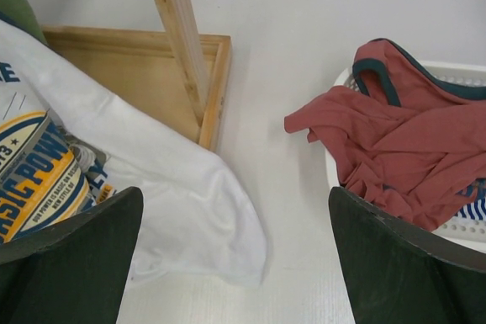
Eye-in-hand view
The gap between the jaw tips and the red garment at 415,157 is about 36.6 centimeters.
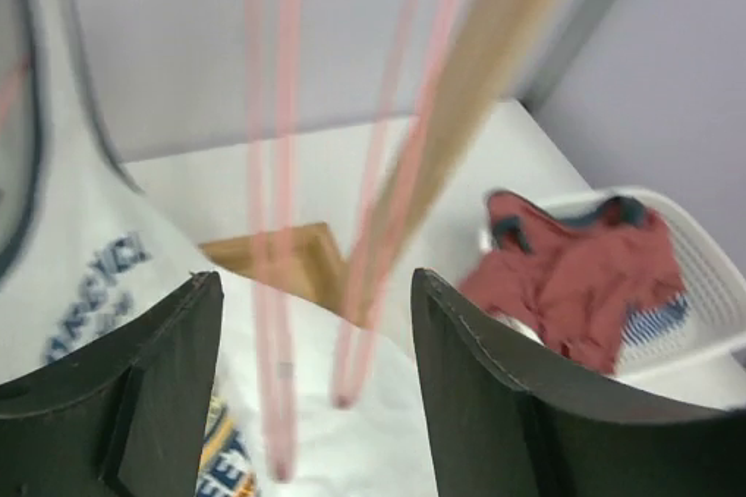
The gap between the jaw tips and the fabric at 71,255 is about 28.5 centimeters.
